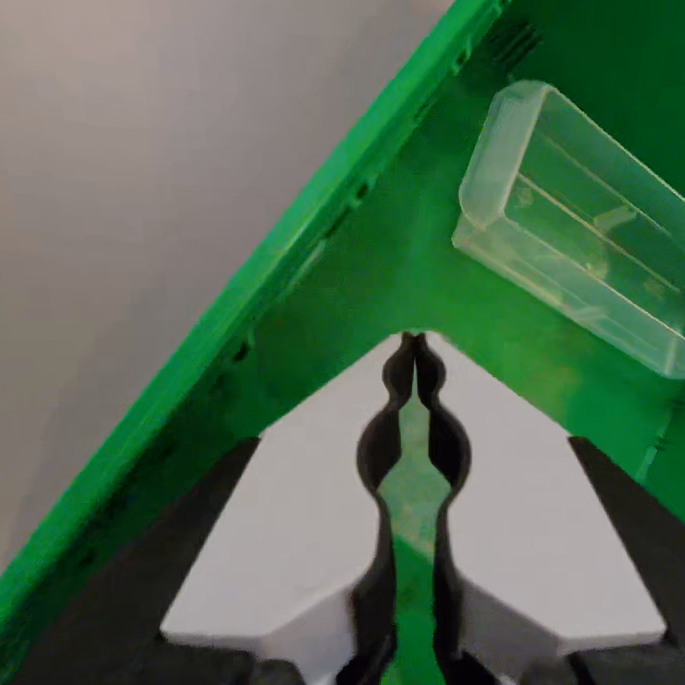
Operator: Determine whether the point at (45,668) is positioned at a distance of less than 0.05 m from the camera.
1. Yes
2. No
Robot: 2
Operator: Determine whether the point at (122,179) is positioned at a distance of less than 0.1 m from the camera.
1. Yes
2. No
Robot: 2
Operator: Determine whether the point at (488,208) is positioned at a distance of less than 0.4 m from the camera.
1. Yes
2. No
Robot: 1
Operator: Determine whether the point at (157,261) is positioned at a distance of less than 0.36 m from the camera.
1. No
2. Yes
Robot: 2
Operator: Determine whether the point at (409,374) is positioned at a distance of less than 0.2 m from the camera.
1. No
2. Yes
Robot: 2
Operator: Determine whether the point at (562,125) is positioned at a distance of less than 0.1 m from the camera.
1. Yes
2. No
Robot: 2
